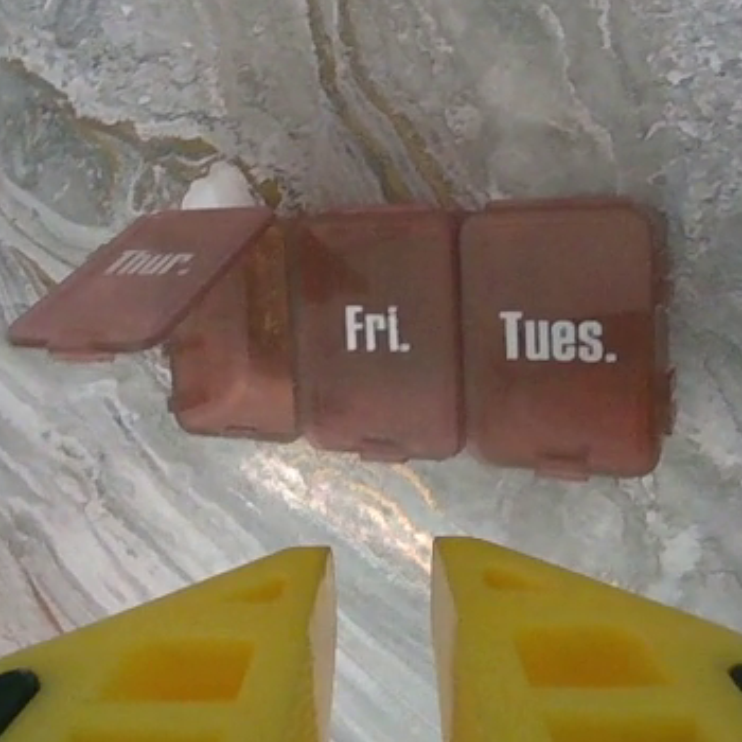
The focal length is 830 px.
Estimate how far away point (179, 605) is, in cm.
7.5
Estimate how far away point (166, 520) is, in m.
0.183
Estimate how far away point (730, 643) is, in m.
0.066
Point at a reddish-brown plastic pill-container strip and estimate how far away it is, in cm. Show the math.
Position in the image: (346, 329)
Edges: (337, 212), (343, 450)
Size in the image = √((343 - 337)² + (450 - 212)²) = 238 px
Actual size ≈ 3.9 cm
Depth = focal length · actual size / size in the image = 830 · 3.9 / 238 = 13.6 cm
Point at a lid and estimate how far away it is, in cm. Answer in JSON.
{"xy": [140, 283], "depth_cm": 12.0}
